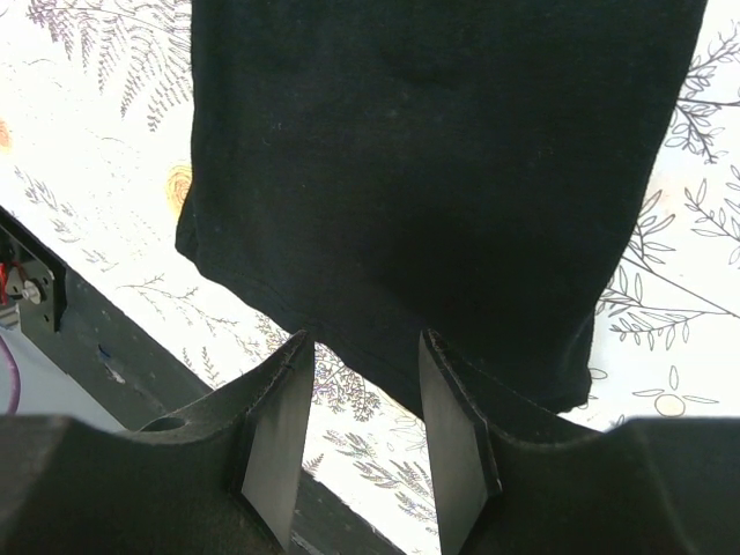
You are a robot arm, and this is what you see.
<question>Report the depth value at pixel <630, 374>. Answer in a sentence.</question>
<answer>From the viewpoint of this photo, pixel <630, 374> is 15.9 centimeters away.</answer>
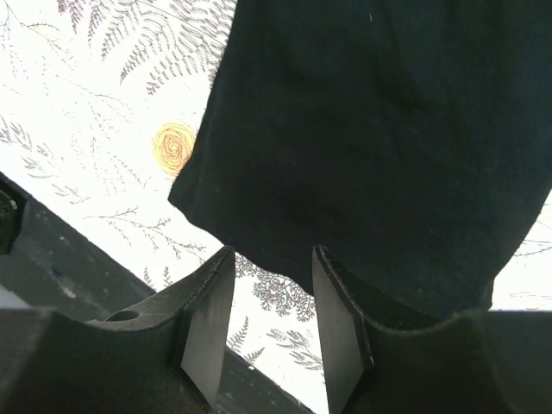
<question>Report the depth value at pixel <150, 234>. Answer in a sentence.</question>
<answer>From the viewpoint of this photo, pixel <150, 234> is 25.4 centimeters away.</answer>
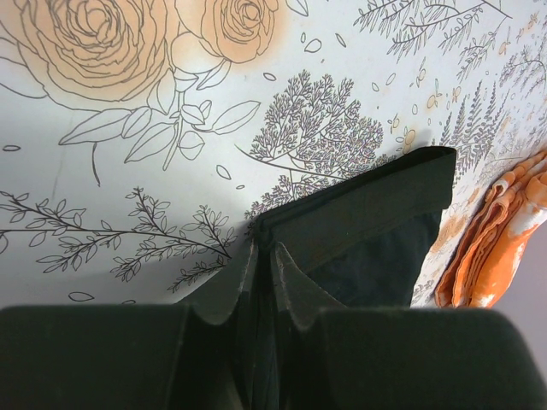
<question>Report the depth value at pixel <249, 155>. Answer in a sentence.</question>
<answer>From the viewpoint of this photo, pixel <249, 155> is 12.6 centimeters away.</answer>
